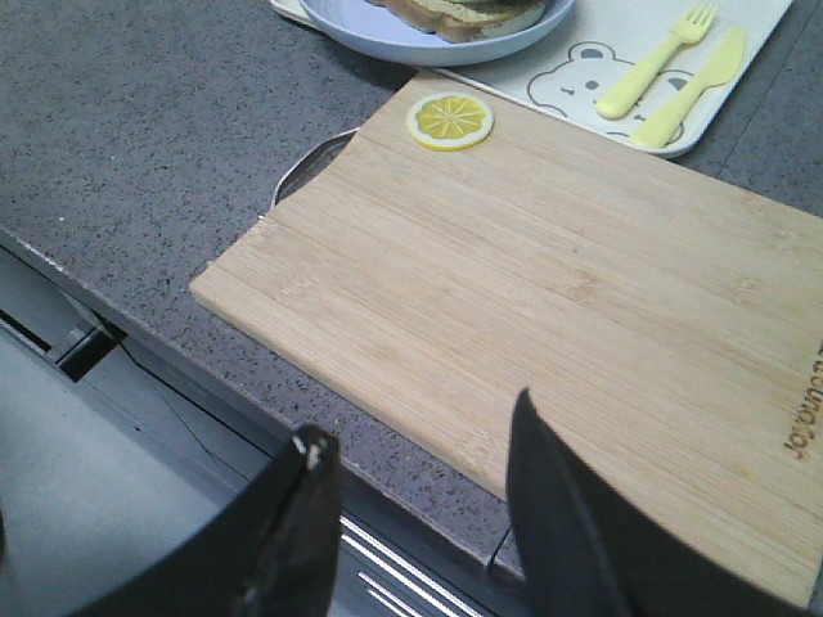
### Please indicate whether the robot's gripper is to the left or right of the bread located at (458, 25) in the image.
left

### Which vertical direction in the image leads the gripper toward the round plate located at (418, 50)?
up

